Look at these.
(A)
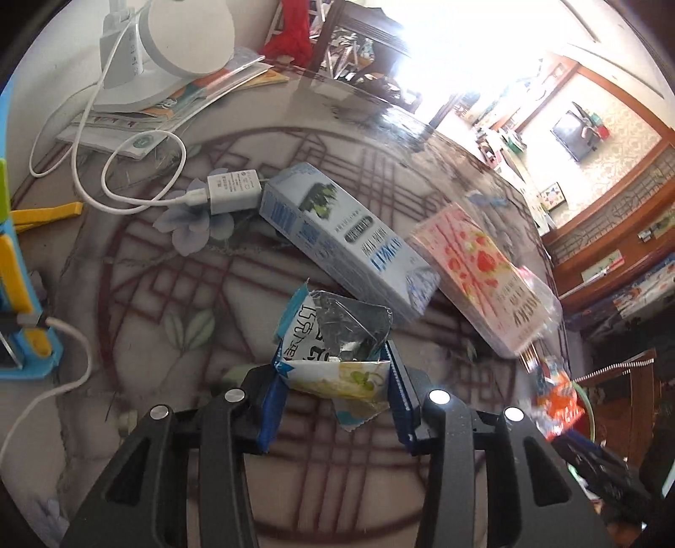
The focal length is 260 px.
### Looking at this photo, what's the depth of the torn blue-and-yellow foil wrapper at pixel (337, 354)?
roughly 3.9 in

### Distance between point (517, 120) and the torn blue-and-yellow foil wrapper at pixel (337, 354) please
roughly 175.0 in

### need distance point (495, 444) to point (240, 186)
roughly 8.6 in

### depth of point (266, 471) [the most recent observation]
roughly 5.0 in

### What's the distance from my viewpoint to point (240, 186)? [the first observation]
roughly 7.2 in

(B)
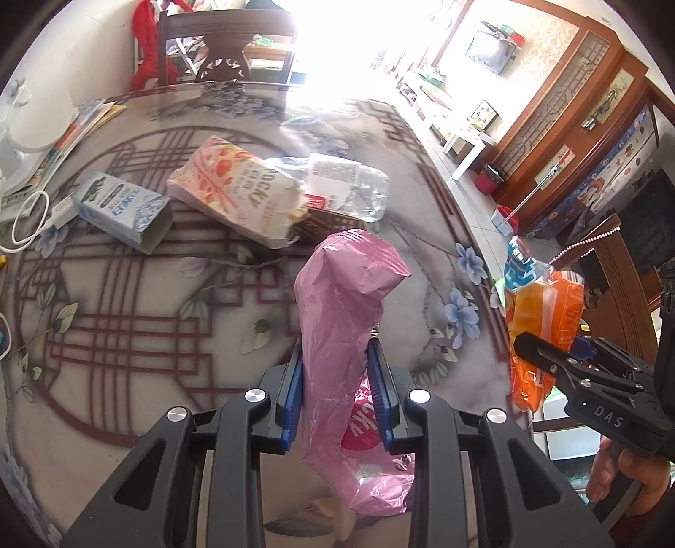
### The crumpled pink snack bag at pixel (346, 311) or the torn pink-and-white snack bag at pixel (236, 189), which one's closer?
the crumpled pink snack bag

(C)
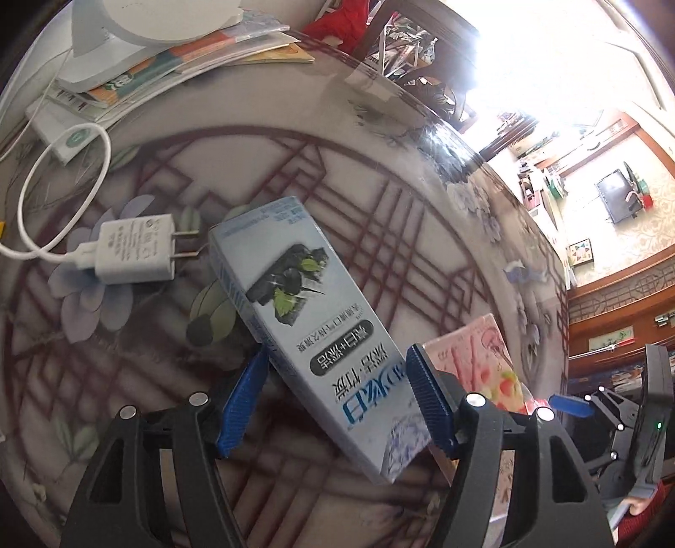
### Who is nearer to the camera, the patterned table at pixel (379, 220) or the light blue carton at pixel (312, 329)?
the light blue carton

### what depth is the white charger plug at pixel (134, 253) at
roughly 3.7 in

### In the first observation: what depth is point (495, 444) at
roughly 2.3 in

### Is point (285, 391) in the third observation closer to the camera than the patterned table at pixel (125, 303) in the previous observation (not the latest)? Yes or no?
yes

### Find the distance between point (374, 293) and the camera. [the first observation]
roughly 7.2 in

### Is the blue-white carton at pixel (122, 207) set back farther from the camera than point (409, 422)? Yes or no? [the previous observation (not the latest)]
yes

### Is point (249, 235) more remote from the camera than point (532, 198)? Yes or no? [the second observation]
no

